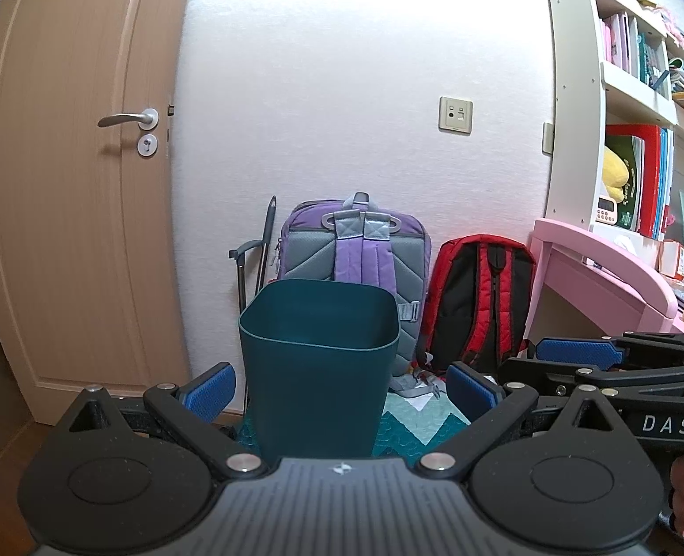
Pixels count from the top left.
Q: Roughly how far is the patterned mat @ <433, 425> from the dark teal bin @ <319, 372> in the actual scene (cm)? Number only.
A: 38.3
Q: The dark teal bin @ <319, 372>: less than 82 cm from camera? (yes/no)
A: Yes.
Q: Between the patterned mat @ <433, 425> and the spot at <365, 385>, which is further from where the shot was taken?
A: patterned mat @ <433, 425>
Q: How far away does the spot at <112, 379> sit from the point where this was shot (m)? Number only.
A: 0.814
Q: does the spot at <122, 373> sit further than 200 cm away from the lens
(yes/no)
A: No.
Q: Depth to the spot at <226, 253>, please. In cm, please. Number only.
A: 83.7
